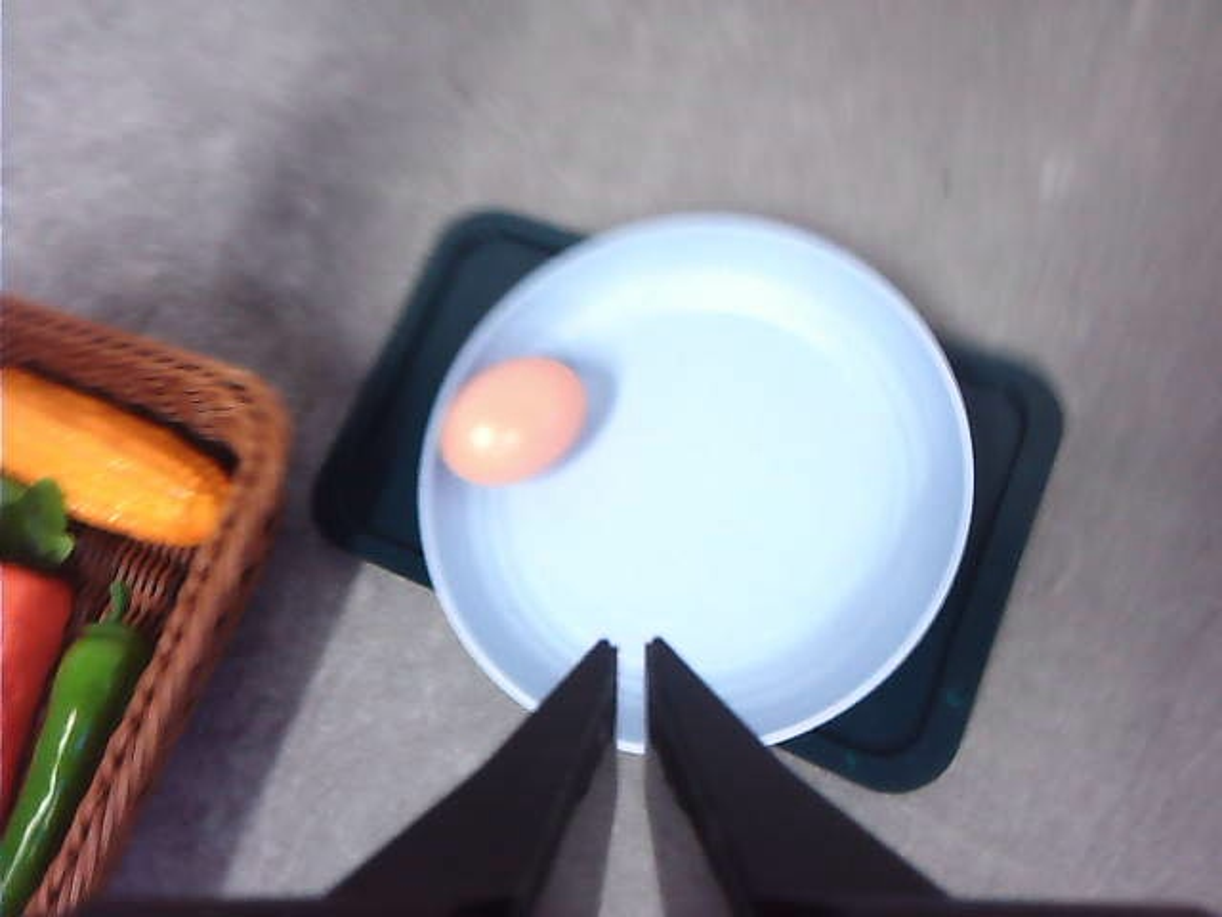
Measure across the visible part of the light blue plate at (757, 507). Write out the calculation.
True size ~ 19.8 cm
Edges: (419, 496), (969, 465)
Apparent size = sqrt((969 - 419)**2 + (496 - 465)**2) = 551 px
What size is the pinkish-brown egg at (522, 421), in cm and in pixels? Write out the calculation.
True size ~ 5.3 cm
Edges: (443, 421), (583, 421)
Apparent size = 583 - 443 = 140 px
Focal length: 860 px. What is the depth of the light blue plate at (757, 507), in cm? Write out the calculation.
Distance from the camera = focal length * true size / apparent size = 860 * 19.8 / 551 = 30.9 cm
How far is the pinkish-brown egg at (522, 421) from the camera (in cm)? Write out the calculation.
Distance from the camera = focal length * true size / apparent size = 860 * 5.3 / 140 = 32.6 cm
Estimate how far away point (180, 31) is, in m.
0.469
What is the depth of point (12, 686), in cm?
32.4
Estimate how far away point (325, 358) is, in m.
0.391
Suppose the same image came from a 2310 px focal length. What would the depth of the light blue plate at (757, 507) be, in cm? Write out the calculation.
Distance from the camera = focal length * true size / apparent size = 2310 * 19.8 / 551 = 83.0 cm
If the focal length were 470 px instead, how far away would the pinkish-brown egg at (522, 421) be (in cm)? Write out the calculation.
Distance from the camera = focal length * true size / apparent size = 470 * 5.3 / 140 = 17.8 cm
